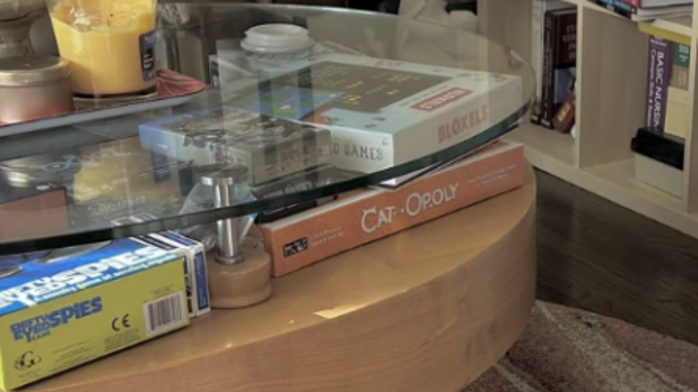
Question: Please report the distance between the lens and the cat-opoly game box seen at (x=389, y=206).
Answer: It's 230.4 cm away.

